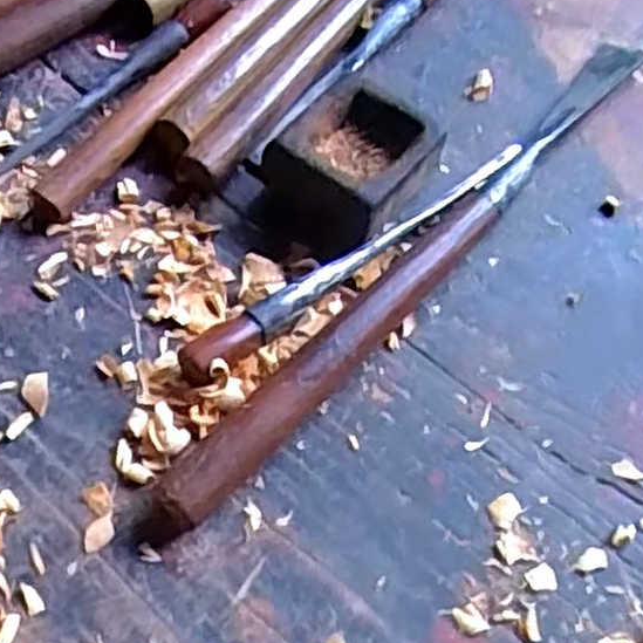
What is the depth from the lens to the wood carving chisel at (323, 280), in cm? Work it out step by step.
Edge pixels: (179, 364), (520, 153)
Physical size across the view ≈ 13.5 cm
Apparent size = √((520 − 179)² + (364 − 153)²) = 401 px
Focal length ≈ 910 px
Depth = focal length × physical size ÷ apparent size = 910 × 13.5 ÷ 401 = 30.6 cm
